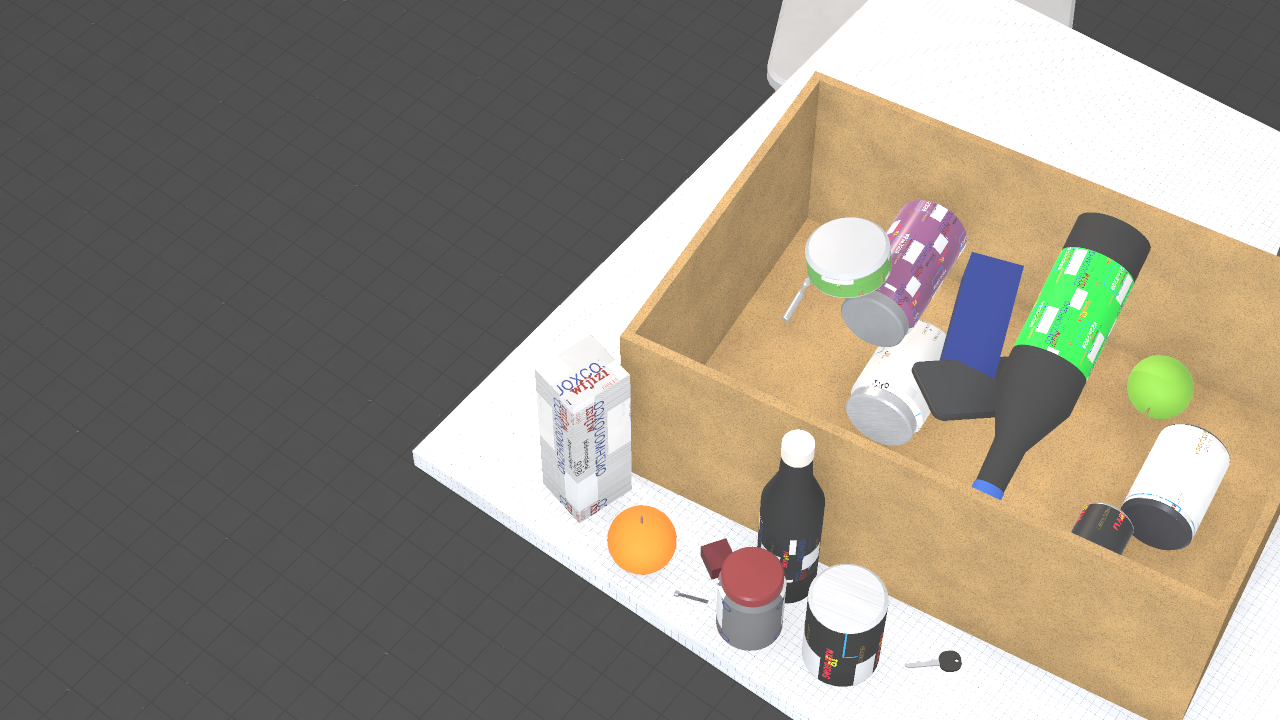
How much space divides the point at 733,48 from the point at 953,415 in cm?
193.5

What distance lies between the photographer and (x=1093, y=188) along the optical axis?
6.927 ft

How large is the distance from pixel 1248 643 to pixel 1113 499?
196mm

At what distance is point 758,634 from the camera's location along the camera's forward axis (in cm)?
202.1

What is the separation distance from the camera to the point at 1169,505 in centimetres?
205.8

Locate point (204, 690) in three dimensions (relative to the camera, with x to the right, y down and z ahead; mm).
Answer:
(-628, 477, 3081)

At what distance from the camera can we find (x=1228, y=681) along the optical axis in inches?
79.88

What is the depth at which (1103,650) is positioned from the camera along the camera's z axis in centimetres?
196.0

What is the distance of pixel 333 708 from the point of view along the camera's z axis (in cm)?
306.2

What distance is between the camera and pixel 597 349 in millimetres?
2024

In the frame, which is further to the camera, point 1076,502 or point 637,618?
point 637,618

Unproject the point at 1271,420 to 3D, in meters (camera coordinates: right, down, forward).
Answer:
(0.653, 0.063, 2.207)

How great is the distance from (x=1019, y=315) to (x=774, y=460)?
1.365ft

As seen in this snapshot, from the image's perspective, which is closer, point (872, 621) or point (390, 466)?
point (872, 621)

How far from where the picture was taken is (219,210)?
363.0cm

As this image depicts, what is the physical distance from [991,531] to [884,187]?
0.493 metres
